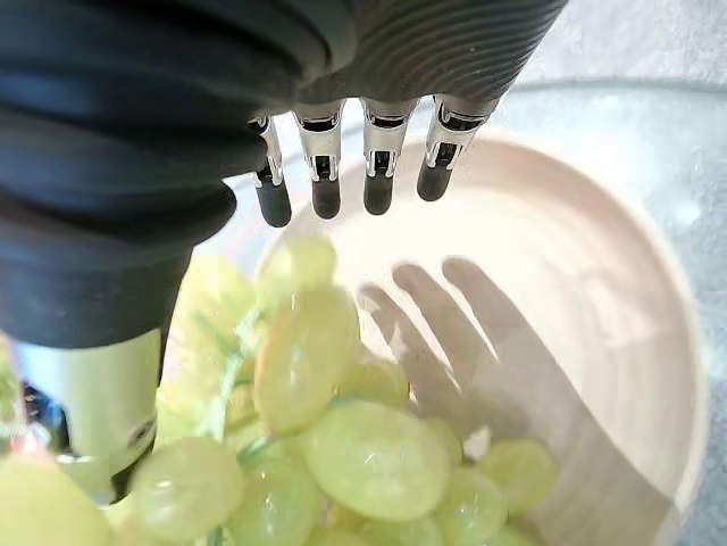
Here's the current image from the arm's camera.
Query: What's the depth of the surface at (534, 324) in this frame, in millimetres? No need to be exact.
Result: around 178 millimeters
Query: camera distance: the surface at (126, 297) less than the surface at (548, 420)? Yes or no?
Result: yes
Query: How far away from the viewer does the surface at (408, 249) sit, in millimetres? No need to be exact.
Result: around 225 millimeters
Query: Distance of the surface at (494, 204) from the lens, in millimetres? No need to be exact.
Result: around 205 millimeters
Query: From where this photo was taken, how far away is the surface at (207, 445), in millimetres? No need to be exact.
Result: around 69 millimeters
